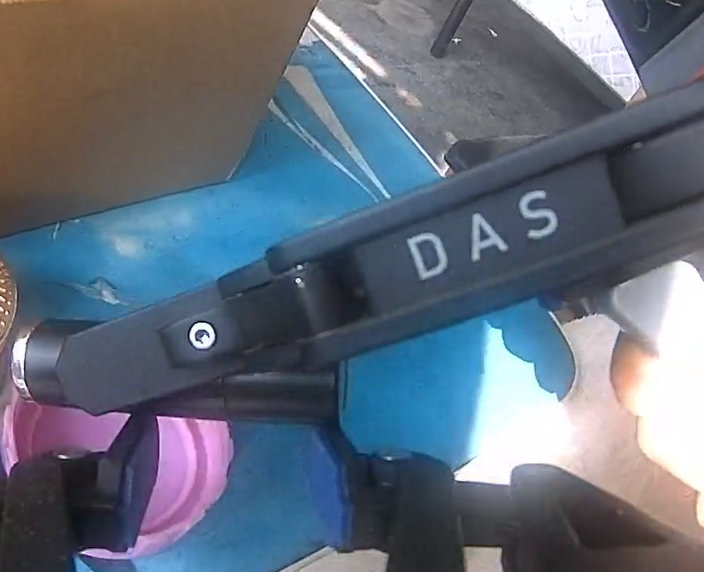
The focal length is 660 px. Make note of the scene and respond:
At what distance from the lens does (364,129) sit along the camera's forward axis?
41.6 centimetres

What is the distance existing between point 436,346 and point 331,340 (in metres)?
0.223

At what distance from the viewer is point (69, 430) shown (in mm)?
189

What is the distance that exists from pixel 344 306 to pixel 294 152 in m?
0.279

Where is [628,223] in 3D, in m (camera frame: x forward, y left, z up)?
(0.088, -0.040, 0.009)

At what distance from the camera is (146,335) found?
121mm

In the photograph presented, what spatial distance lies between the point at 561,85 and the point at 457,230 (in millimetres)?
2137

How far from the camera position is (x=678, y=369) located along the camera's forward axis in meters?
0.139

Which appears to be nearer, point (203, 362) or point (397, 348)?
point (203, 362)

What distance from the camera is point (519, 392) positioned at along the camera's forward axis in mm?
325

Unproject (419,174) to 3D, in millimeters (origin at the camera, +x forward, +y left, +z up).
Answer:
(410, -43, 69)

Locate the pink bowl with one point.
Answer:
(177,462)

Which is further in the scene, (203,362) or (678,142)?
(203,362)

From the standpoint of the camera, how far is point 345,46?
1.530 m

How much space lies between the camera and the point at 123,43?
20.1 cm

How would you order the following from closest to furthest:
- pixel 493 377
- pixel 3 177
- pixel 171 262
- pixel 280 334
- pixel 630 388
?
pixel 280 334
pixel 630 388
pixel 3 177
pixel 171 262
pixel 493 377

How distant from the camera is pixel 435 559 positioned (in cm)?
7.5
